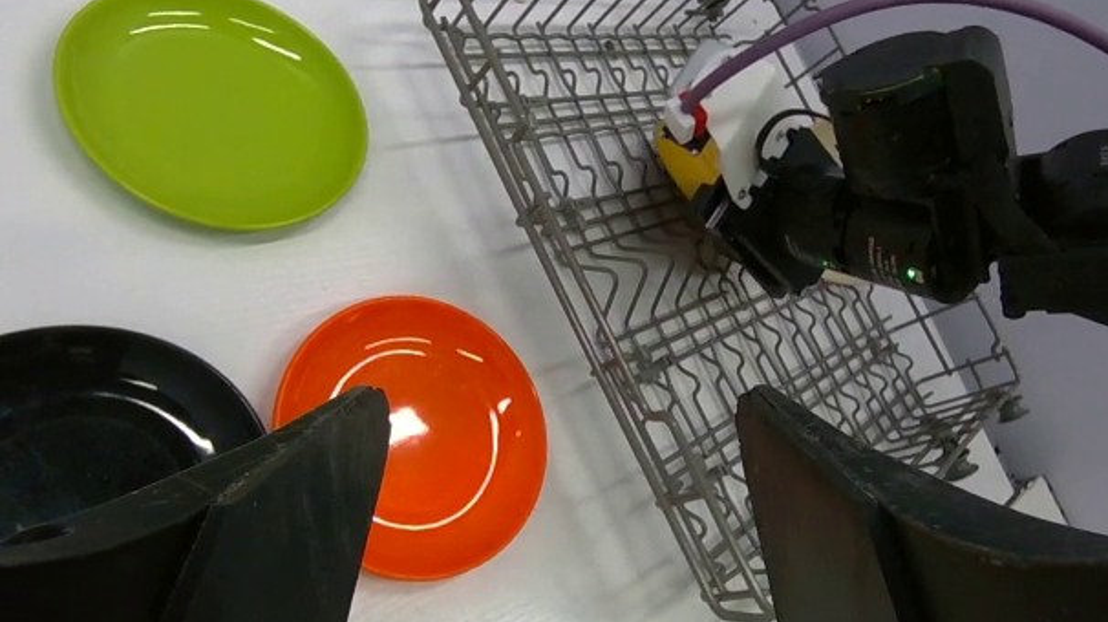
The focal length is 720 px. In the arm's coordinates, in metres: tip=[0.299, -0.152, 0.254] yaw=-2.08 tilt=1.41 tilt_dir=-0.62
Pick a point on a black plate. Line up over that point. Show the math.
Black plate: pixel (106, 408)
Where the gripper would land: (285, 557)
Gap right in the picture ≈ -0.086 m
Gap up in the picture ≈ 0.052 m
Picture right, in the arm's axes = (cos(yaw), sin(yaw)) = (cos(-2.08), sin(-2.08)) = (-0.487, -0.873)
Picture up, in the arm's axes = (-sin(yaw), cos(yaw)) = (0.873, -0.487)
Move = gap right × picture right + gap up × picture up = -0.086 × (-0.487, -0.873) + 0.052 × (0.873, -0.487) = (0.087, 0.050) m
New position = tip + move = (0.299, -0.152) + (0.087, 0.050) = (0.386, -0.102) m
Length of the move = √(0.087² + 0.050²) = 0.100 m
Lined up to begin with (within 0.02 m)? 0.100 ≥ 0.02, so no
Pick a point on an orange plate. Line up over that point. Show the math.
Orange plate: pixel (465, 467)
Where the gripper would land: (285, 557)
Gap right in the picture ≈ 0.085 m
Gap up in the picture ≈ 0.054 m
Picture right, in the arm's axes = (cos(yaw), sin(yaw)) = (cos(-2.08), sin(-2.08)) = (-0.487, -0.873)
Picture up, in the arm's axes = (-sin(yaw), cos(yaw)) = (0.873, -0.487)
Move = gap right × picture right + gap up × picture up = 0.085 × (-0.487, -0.873) + 0.054 × (0.873, -0.487) = (0.006, -0.101) m
New position = tip + move = (0.299, -0.152) + (0.006, -0.101) = (0.305, -0.253) m
Length of the move = √(0.006² + (-0.101)²) = 0.101 m
Lined up to begin with (within 0.02 m)? 0.101 ≥ 0.02, so no
